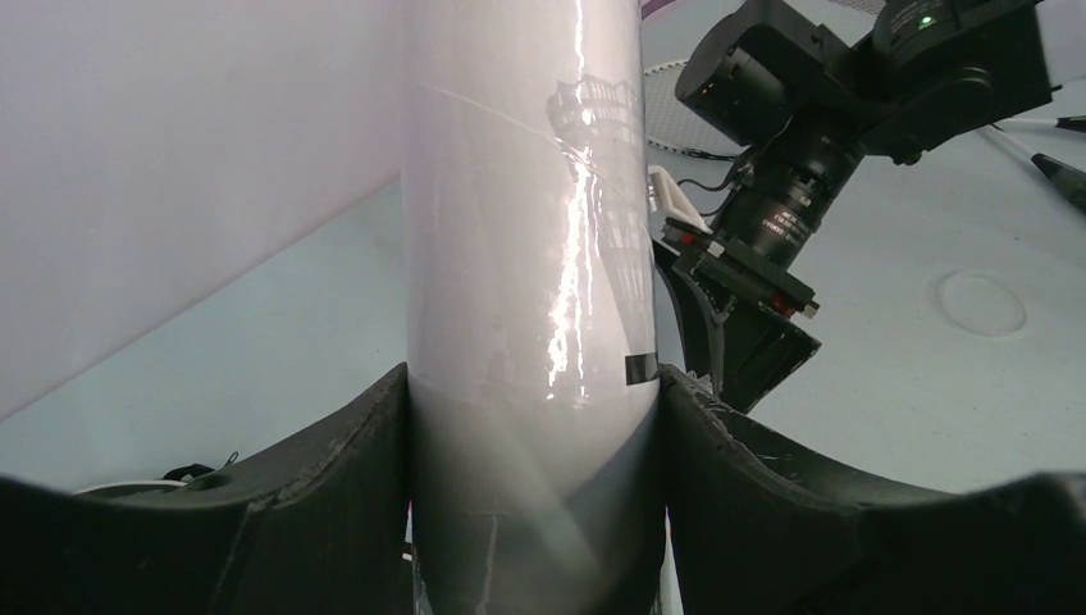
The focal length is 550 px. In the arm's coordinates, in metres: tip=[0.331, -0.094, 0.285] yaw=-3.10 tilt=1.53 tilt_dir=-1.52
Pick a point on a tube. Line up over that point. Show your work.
Tube: pixel (525, 231)
Going straight down, the gripper lands at: (539, 375)
Gap right in the picture ≈ 0.004 m
Gap up in the picture ≈ 0.002 m
Picture right, in the arm's axes = (cos(yaw), sin(yaw)) = (cos(-3.10), sin(-3.10)) = (-0.999, -0.042)
Picture up, in the arm's axes = (-sin(yaw), cos(yaw)) = (0.042, -0.999)
Move = gap right × picture right + gap up × picture up = 0.004 × (-0.999, -0.042) + 0.002 × (0.042, -0.999) = (-0.004, -0.002) m
New position = tip + move = (0.331, -0.094) + (-0.004, -0.002) = (0.327, -0.096) m
Distance to move = √((-0.004)² + (-0.002)²) = 0.004 m
Lined up to begin with (within 0.02 m)? 0.004 < 0.02, so yes
